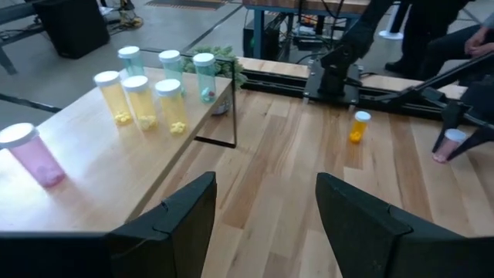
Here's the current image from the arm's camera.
**Question:** Hooking the pink bottle @ <21, 141> and towing it leftward across the picture would take it which way, away from the centre or toward the centre?
**Answer:** Away from the centre

**Question:** For an arm entering from the right edge of the camera's view, which of the yellow bottle @ <106, 78> or the pink bottle @ <21, 141> is first in line?
**Answer:** The yellow bottle

**Question:** If the gripper needs to reach the yellow bottle @ <106, 78>, does it go left or right from the camera's viewpoint?
**Answer:** Left

